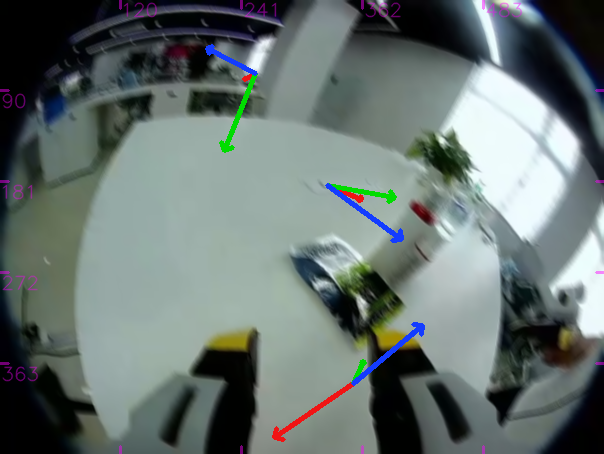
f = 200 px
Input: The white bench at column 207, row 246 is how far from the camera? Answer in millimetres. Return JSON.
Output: {"estimate_mm": 234}
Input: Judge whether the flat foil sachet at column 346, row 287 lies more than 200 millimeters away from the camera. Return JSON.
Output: {"estimate": true}
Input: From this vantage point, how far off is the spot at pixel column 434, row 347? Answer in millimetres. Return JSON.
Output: {"estimate_mm": 236}
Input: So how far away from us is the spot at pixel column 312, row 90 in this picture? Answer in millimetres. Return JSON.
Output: {"estimate_mm": 2079}
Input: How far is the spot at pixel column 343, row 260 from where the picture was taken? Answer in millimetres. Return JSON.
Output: {"estimate_mm": 289}
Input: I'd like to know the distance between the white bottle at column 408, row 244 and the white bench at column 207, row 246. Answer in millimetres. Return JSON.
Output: {"estimate_mm": 265}
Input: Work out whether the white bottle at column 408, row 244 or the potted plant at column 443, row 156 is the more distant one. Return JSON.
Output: {"estimate": "potted plant"}
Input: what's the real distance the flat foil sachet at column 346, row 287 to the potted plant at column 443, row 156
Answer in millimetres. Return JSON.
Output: {"estimate_mm": 954}
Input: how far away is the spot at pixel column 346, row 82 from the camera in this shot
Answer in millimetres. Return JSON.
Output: {"estimate_mm": 2377}
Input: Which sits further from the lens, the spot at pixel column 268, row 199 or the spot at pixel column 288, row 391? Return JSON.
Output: {"estimate": "spot at pixel column 268, row 199"}
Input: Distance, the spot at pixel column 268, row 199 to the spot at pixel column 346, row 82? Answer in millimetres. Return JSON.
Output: {"estimate_mm": 3215}
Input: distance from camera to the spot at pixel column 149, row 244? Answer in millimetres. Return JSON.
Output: {"estimate_mm": 197}
